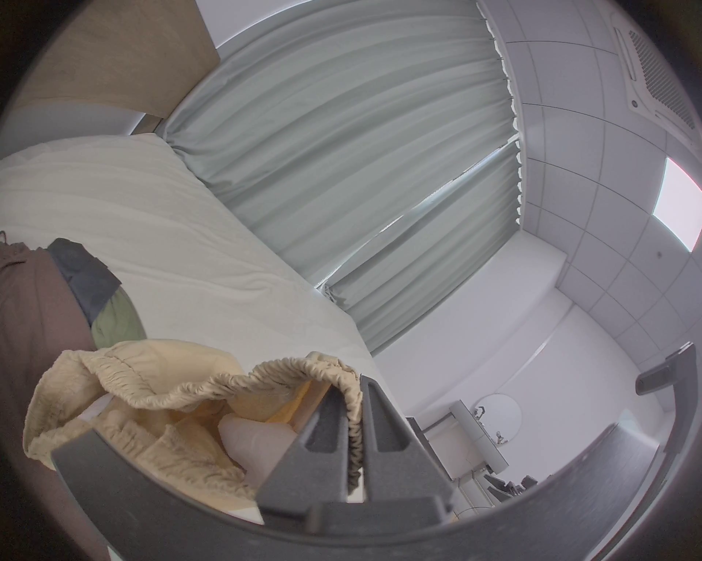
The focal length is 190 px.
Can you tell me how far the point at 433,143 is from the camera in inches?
42.92

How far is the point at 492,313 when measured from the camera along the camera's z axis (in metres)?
1.871

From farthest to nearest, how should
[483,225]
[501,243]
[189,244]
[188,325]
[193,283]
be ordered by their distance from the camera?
[501,243]
[483,225]
[189,244]
[193,283]
[188,325]

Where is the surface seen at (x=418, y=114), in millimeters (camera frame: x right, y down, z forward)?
(437, -1072, 937)

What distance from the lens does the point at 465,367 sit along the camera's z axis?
1.775 meters

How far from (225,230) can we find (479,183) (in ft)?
6.447

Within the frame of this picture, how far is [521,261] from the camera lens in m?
1.937

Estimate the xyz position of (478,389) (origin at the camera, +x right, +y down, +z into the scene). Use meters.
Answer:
(1.572, 1.347, 1.867)

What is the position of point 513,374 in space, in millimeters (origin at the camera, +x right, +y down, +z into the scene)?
(2043, 1176, 1763)

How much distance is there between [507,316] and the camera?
1.773 metres

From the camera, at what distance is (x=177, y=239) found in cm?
41.6

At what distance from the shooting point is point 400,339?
2246mm

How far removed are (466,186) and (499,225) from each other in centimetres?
90.2

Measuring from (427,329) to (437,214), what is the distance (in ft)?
4.480

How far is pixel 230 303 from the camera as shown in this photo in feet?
1.600

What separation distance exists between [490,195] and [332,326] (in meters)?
1.948

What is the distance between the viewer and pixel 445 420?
5.953ft

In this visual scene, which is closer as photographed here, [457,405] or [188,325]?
[188,325]

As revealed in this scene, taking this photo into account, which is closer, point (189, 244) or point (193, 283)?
point (193, 283)

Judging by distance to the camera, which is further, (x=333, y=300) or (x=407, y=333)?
(x=407, y=333)

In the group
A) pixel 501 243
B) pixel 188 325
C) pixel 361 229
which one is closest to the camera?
pixel 188 325

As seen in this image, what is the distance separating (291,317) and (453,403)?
2.295 metres

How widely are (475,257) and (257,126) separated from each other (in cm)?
239.4
